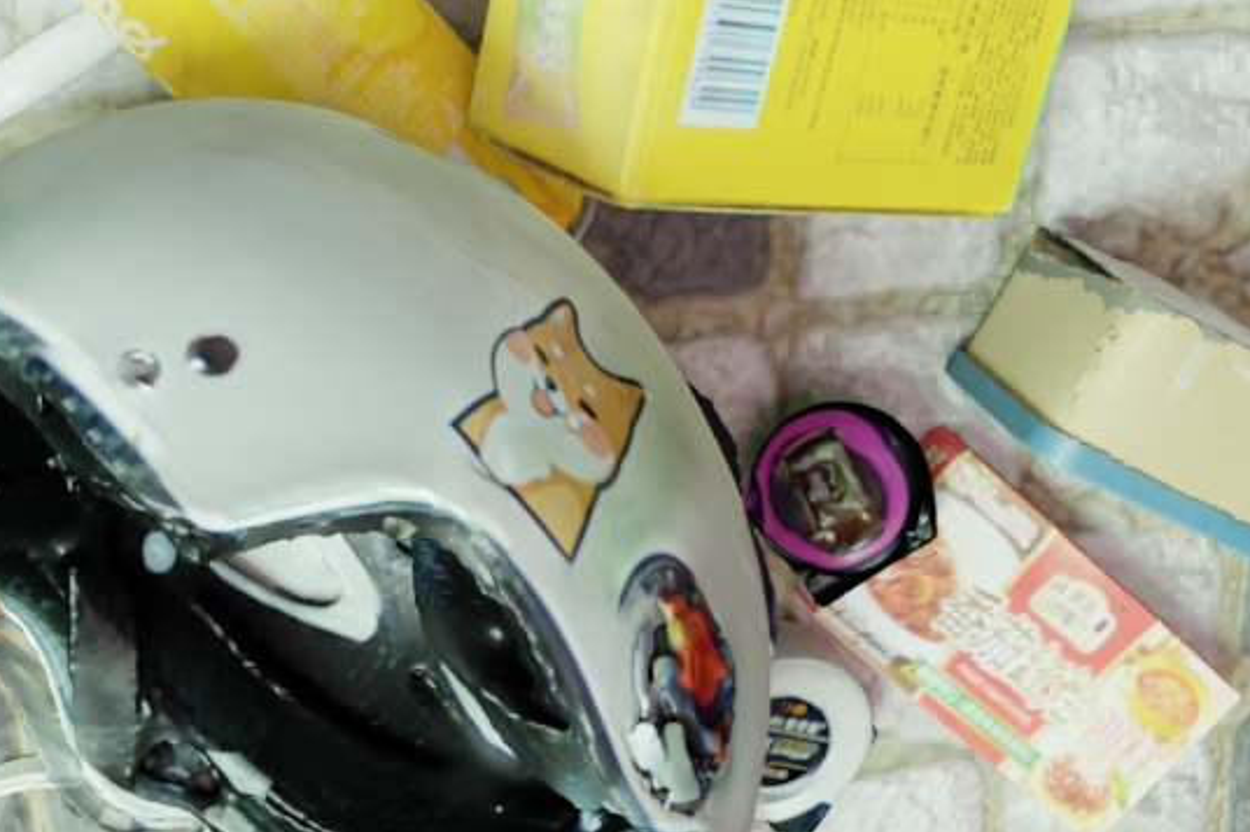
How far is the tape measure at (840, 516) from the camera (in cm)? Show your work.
Opposite edges: (763, 538), (919, 441)
Real span ≈ 5.8 cm
Span in pixels = √((919 - 763)² + (538 - 441)²) = 184 px
Focal length ≈ 2140 px
Depth = focal length · real span / span in pixels = 2140 · 5.8 / 184 = 67.5 cm
